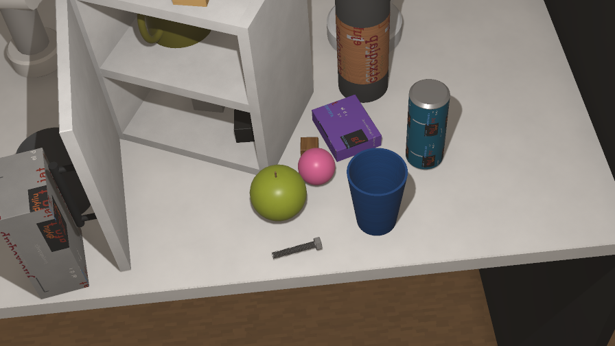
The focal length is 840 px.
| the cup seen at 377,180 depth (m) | 1.115 |
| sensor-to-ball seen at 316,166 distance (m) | 1.139 |
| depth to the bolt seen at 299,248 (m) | 1.103 |
